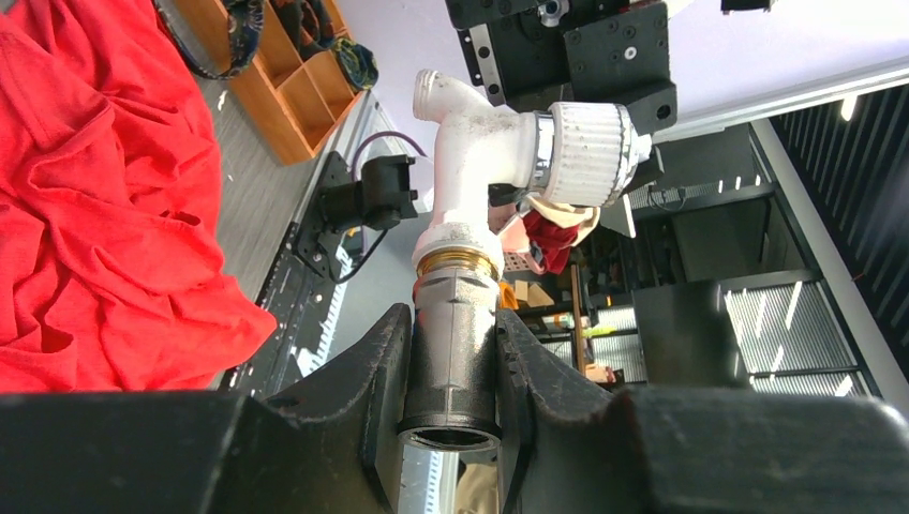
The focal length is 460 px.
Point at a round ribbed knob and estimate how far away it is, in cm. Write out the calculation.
Location: (595, 149)
Edge pixels: (587, 204), (596, 104)
Size in pixels = sqrt((596 - 587)^2 + (204 - 104)^2) = 100 px
True size: about 3.7 cm
Depth = focal length * true size / size in pixels = 460 * 3.7 / 100 = 17.0 cm
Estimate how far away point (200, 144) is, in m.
0.41
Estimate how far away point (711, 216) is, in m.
4.40
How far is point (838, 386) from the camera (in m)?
3.33
